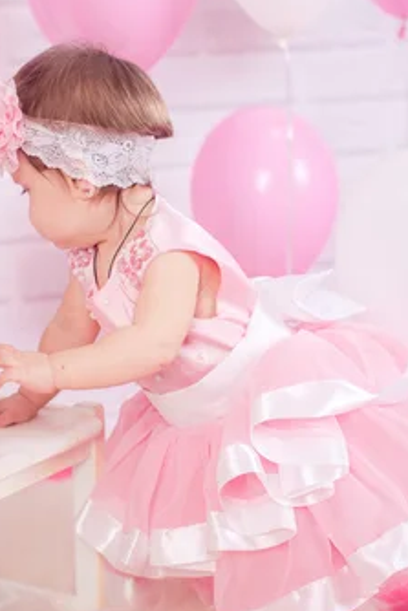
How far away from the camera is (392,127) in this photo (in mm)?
2513

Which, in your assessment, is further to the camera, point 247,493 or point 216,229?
point 216,229

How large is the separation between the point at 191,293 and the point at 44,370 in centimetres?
20

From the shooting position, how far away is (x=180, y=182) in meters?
2.31

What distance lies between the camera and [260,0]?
1755 millimetres

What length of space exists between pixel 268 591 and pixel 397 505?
173 mm

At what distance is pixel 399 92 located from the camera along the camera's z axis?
2.51 meters

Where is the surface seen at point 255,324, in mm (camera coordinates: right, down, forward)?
(63, 24, 1425)

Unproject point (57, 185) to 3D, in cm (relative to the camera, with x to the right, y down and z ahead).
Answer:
(-17, -14, 137)

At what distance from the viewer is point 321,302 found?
5.04 ft

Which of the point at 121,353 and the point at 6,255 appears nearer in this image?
the point at 121,353

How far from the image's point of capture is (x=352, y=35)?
243cm

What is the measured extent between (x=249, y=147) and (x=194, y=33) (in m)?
0.50

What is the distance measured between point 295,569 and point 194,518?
0.14 meters

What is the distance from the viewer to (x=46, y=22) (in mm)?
1806

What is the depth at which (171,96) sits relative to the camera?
2273mm

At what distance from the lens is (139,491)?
1387 mm

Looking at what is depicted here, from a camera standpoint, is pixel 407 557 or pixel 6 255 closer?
pixel 407 557

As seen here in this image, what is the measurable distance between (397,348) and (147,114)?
0.44m

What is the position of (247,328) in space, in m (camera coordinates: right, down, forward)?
(0.05, 0.03, 1.42)

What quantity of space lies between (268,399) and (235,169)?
0.65 meters
